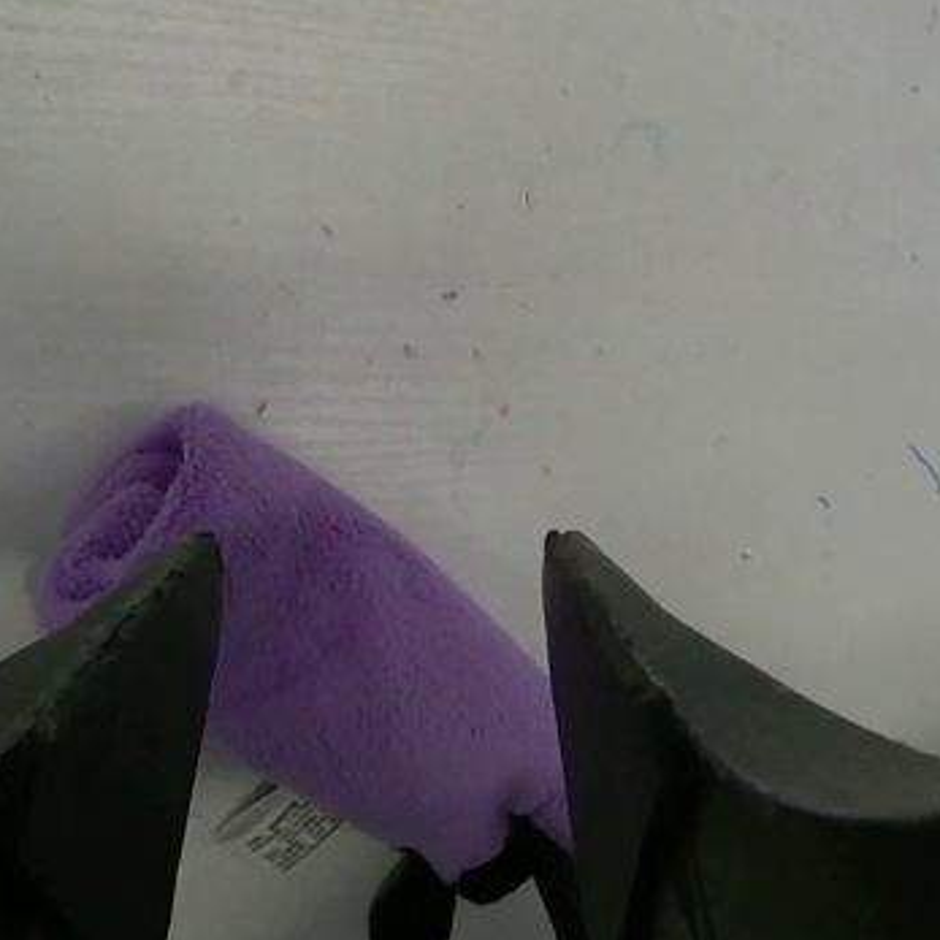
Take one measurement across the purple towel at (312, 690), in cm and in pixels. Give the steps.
True size ≈ 5.0 cm
Edge pixels: (258, 771), (411, 547)
Size in pixels = √((411 - 258)² + (771 - 547)²) = 271 px
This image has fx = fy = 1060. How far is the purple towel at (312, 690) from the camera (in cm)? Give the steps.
Depth = focal length × true size / size in pixels = 1060 × 5.0 / 271 = 19.6 cm
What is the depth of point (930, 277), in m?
0.315
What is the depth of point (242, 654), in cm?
18.1
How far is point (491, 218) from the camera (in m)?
0.243
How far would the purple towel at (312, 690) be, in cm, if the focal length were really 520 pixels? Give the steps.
Depth = focal length × true size / size in pixels = 520 × 5.0 / 271 = 9.6 cm
